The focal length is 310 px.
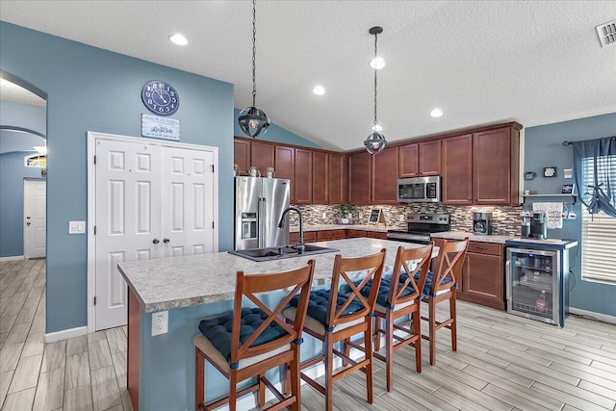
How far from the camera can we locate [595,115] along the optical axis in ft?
12.3

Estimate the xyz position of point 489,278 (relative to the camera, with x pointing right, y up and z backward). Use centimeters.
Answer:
(240, -97, -405)

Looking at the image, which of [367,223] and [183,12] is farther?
[367,223]

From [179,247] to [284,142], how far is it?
2.77 meters

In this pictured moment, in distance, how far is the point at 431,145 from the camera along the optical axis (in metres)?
4.95

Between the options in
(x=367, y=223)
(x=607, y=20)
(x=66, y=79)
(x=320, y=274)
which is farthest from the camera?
(x=367, y=223)

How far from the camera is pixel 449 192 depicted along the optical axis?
4.74 meters

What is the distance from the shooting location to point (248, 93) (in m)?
4.42

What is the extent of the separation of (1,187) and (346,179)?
8.14 metres

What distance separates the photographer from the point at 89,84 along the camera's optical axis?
10.4 feet

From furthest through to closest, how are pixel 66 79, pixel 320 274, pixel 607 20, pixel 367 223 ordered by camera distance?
pixel 367 223
pixel 66 79
pixel 607 20
pixel 320 274

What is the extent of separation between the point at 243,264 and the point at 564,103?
4.20 meters

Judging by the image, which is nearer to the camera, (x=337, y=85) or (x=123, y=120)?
(x=123, y=120)

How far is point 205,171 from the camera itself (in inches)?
152

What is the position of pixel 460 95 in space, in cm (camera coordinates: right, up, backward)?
(193, 139, -388)

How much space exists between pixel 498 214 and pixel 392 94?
7.76 feet

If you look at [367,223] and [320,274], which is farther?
[367,223]

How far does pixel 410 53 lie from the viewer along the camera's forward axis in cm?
328

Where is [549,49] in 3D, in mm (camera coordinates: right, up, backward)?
(2324, 1503, -2949)

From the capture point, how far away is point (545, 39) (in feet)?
9.33

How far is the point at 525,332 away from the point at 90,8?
529cm

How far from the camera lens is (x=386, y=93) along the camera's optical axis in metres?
4.12

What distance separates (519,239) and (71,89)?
541 centimetres
